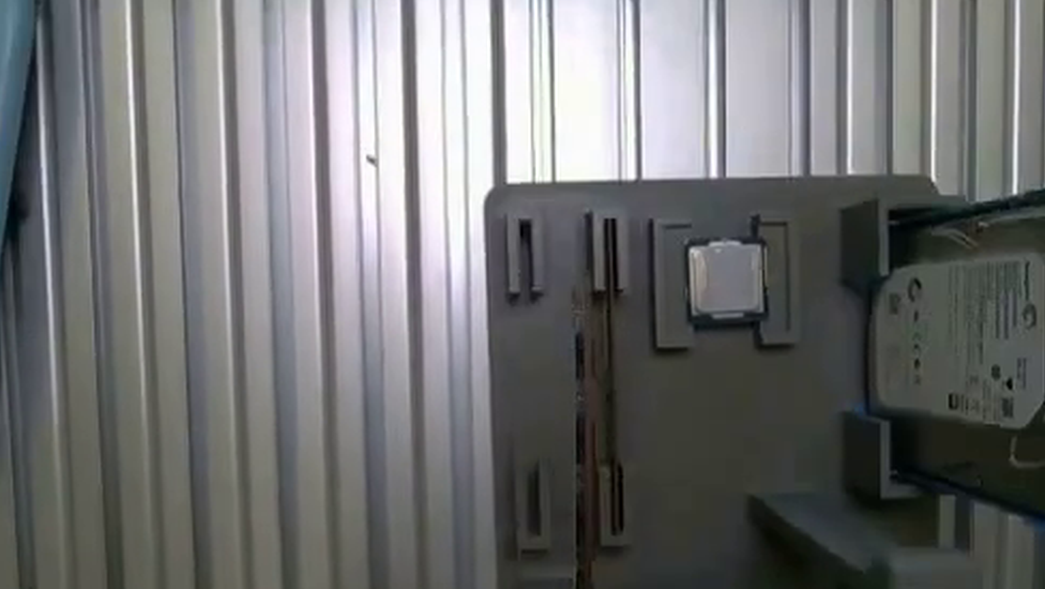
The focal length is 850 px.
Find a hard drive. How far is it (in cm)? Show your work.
Position in the image: (1022, 365)
Edge pixels: (1014, 510), (1034, 194)
Span in the image = sqrt((1034 - 1014)^2 + (510 - 194)^2) = 317 px
Real span ≈ 10.6 cm
Distance = focal length * real span / span in the image = 850 * 10.6 / 317 = 28.4 cm
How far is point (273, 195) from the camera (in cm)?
37.6
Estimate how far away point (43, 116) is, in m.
0.368
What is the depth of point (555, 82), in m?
0.379
